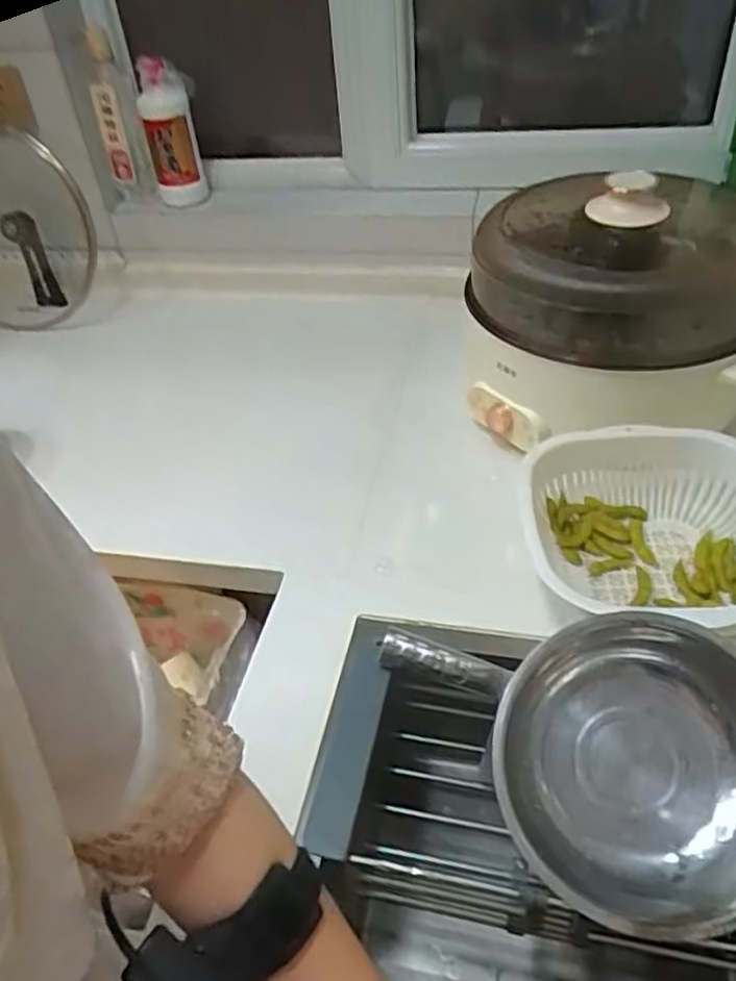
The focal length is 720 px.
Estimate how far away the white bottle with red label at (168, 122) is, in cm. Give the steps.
Edges: (153, 56), (186, 207)
Physical size ≈ 21.9 cm
Apparent size = √((186 - 153)² + (207 - 56)²) = 155 px
Depth = focal length × physical size / apparent size = 720 × 21.9 / 155 = 101.7 cm
